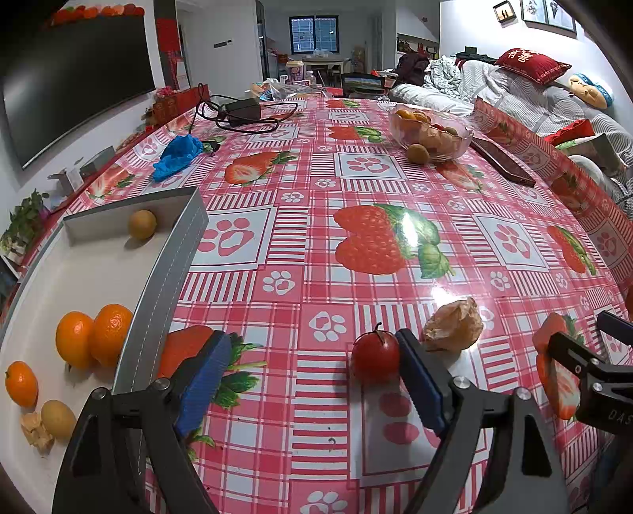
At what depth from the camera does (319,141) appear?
0.303m

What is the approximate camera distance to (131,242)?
0.180 meters

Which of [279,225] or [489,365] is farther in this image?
[279,225]

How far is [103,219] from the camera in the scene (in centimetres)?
17.8

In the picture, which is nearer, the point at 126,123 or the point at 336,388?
the point at 336,388

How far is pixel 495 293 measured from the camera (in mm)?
132

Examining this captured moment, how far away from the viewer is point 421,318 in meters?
0.126

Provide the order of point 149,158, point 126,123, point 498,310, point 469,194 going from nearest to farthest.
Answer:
point 498,310, point 469,194, point 149,158, point 126,123

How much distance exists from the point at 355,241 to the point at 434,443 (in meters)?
0.137

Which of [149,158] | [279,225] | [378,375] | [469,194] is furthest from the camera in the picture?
[149,158]

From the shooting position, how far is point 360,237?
0.172m

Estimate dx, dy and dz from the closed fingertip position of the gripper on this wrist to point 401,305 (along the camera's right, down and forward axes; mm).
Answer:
(53, -14, 2)

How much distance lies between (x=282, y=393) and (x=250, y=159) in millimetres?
266

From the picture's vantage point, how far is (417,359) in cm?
8.3

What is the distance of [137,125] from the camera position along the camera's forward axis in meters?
1.738

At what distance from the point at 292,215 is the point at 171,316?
118mm

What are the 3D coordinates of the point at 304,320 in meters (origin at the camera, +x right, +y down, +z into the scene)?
(-0.003, 0.028, 0.130)

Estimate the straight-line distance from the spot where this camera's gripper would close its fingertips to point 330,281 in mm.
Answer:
34

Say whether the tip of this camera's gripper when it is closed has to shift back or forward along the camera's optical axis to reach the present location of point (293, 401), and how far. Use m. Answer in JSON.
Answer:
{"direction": "back", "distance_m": 0.029}

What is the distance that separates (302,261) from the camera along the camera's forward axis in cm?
15.8

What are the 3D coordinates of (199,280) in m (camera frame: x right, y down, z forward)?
(-0.075, 0.007, 0.153)

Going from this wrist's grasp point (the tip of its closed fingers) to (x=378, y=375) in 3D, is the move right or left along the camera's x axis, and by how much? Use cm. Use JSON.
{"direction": "right", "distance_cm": 2.9}

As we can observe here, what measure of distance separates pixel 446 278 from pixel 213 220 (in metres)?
0.189

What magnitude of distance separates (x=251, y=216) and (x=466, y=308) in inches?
6.67

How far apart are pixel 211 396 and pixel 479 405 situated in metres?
0.097

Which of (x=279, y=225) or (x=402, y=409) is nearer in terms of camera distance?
(x=402, y=409)

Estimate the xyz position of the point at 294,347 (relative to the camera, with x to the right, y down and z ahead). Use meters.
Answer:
(-0.008, 0.040, 0.119)
